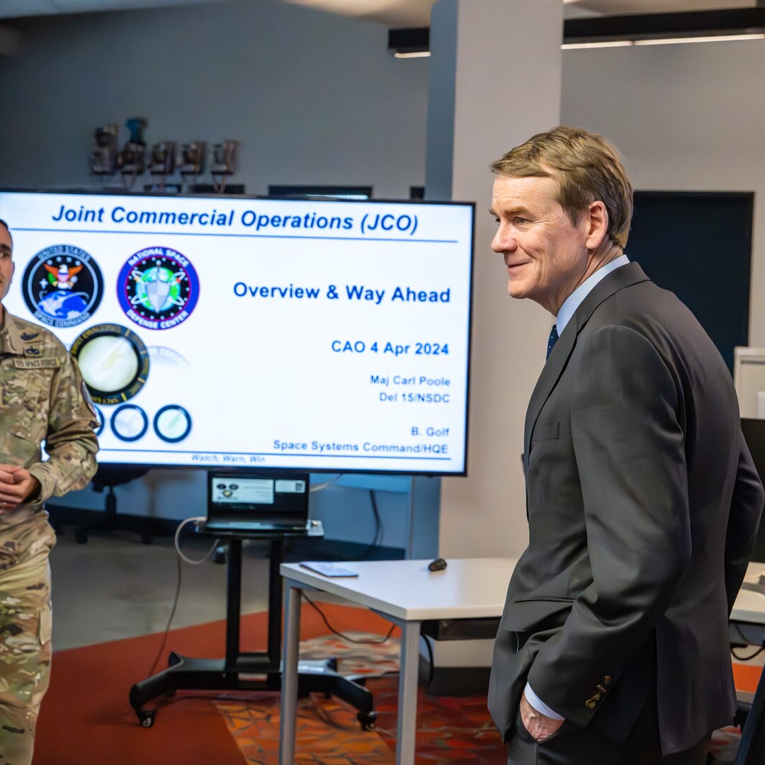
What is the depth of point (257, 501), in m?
3.607
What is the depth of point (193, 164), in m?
6.840
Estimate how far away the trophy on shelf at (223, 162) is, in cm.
680.1
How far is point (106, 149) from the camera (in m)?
7.055
